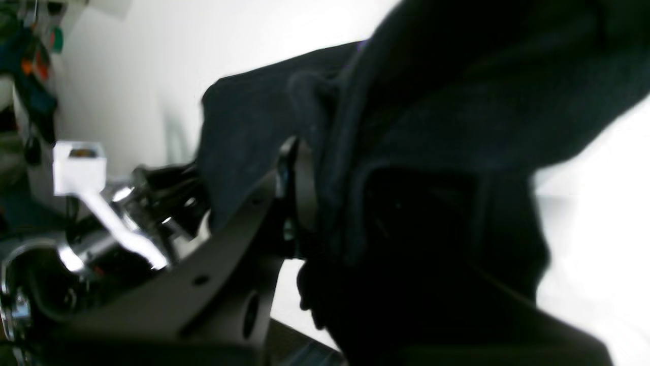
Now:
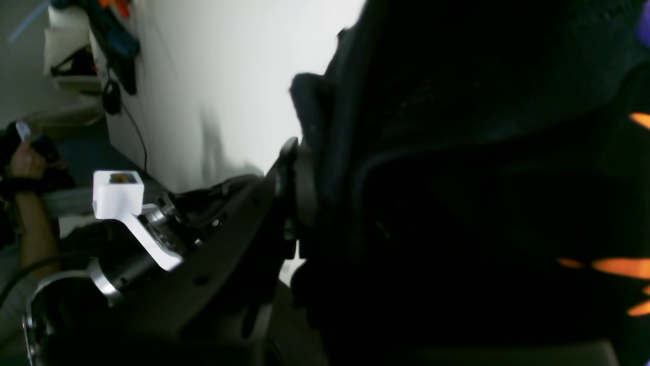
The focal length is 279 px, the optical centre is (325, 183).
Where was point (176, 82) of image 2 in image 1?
[98, 128]
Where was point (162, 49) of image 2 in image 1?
[82, 101]
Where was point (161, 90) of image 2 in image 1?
[84, 136]
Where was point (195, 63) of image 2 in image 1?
[113, 111]
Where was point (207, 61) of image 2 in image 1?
[123, 108]
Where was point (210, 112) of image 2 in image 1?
[130, 150]
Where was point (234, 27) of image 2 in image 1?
[142, 82]
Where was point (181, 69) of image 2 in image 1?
[101, 117]
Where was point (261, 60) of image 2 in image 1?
[165, 105]
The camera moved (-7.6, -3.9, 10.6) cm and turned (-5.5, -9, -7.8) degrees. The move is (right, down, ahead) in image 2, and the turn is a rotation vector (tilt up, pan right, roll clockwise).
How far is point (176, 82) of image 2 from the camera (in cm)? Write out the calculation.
In image 1: (98, 128)
Lens distortion: small
With the camera's turn undone = (98, 128) rotated by (5.5, 9, 7.8) degrees = (168, 81)
Shift in x = 168 - 176 = -8 px, too small to triangulate
Depth by eye: about 47.7 cm
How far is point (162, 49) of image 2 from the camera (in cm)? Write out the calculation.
In image 1: (82, 101)
Lens distortion: small
With the camera's turn undone = (82, 101) rotated by (5.5, 9, 7.8) degrees = (157, 54)
Shift in x = 157 - 162 = -5 px, too small to triangulate
Depth by eye: about 49.3 cm
